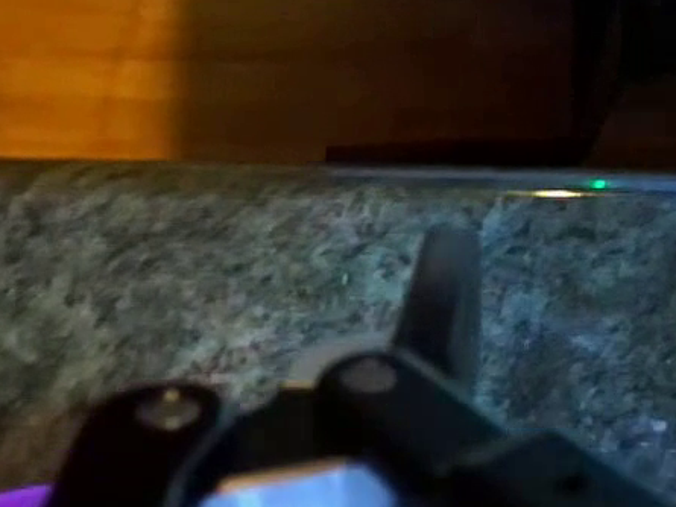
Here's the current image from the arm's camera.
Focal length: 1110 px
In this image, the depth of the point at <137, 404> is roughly 11.4 centimetres.
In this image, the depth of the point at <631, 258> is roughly 37.7 centimetres.
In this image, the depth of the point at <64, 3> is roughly 140.1 centimetres.
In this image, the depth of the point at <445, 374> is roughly 12.6 centimetres.
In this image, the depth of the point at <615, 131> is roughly 128.4 centimetres.
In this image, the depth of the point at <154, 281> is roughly 39.6 centimetres.
